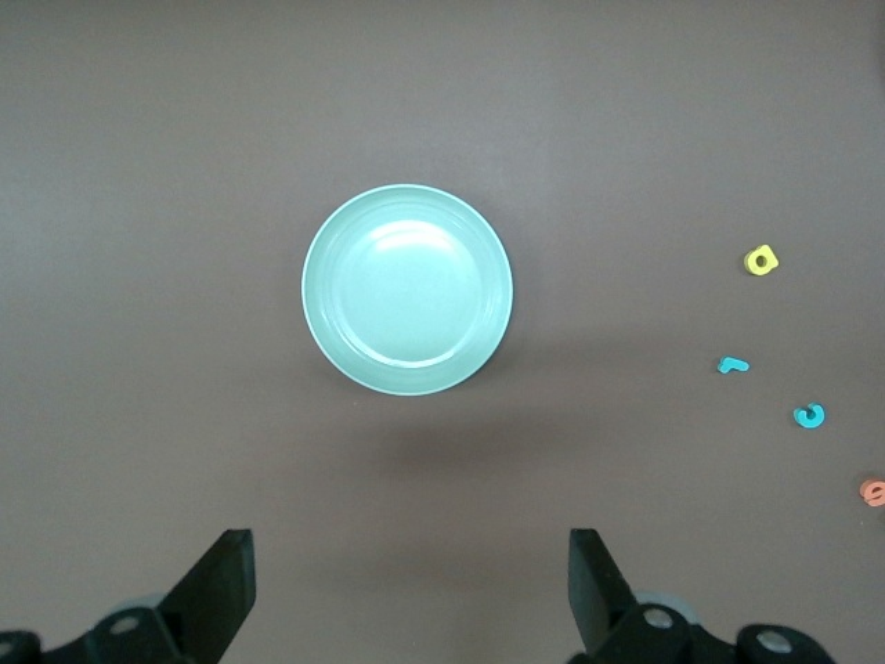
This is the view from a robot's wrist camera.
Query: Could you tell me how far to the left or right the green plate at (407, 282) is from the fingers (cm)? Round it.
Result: Maybe 3 cm to the left.
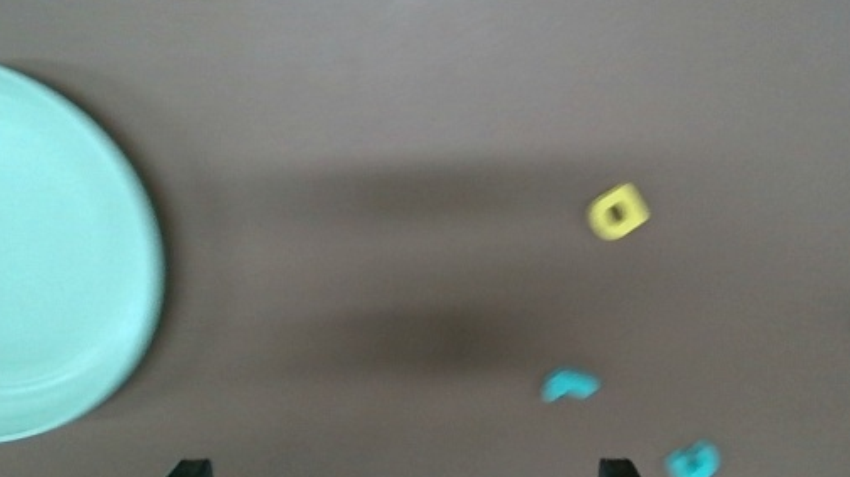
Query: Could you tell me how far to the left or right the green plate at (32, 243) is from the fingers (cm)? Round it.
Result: Maybe 21 cm to the left.
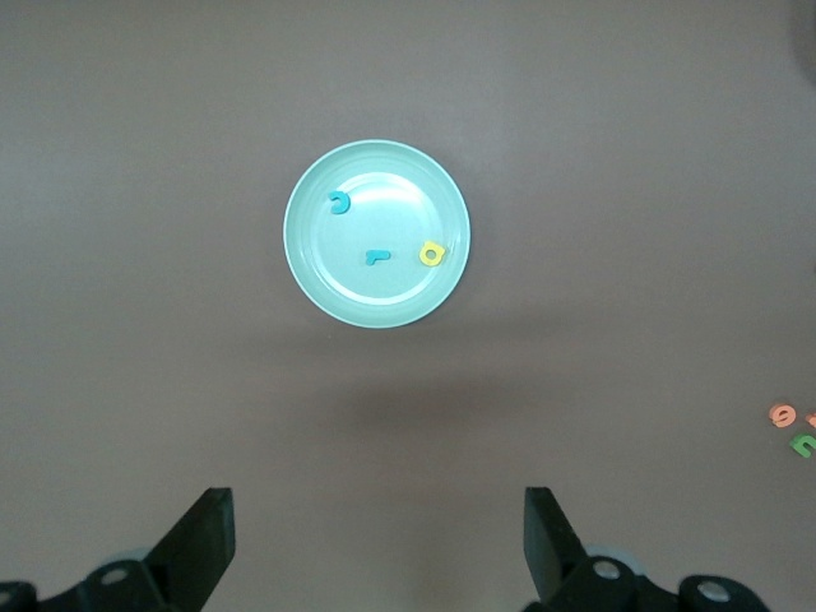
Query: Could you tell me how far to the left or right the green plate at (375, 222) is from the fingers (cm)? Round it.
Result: Maybe 3 cm to the left.
